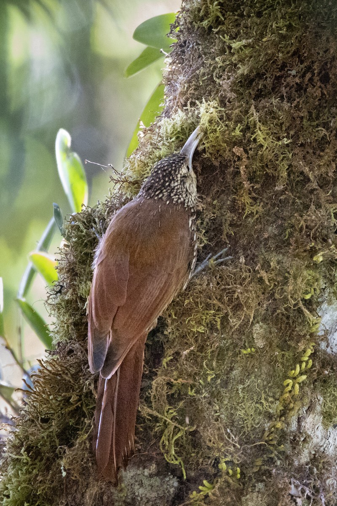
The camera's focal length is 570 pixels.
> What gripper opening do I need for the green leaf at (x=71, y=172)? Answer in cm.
I'd say 1.4 centimetres.
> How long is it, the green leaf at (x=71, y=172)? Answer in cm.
Estimated 4.8 centimetres.
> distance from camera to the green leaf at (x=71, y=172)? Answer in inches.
Approximately 13.0 inches.
